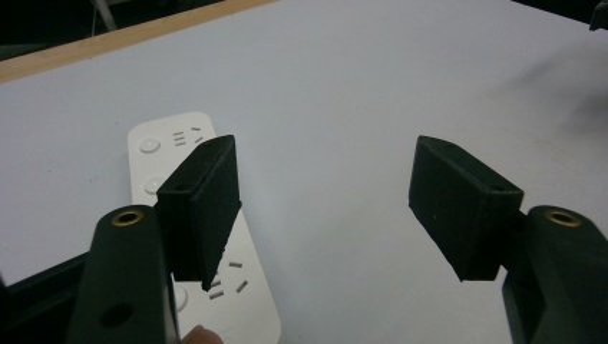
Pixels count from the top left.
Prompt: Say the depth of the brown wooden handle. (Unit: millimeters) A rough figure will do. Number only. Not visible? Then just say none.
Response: none

Prompt: The power strip and pixel x=469, y=66: which one is nearer to the camera? Not visible? Then just say none.
Response: power strip

Prompt: Camera-wise, pixel x=320, y=265 or pixel x=49, y=139, which is closer?
Response: pixel x=320, y=265

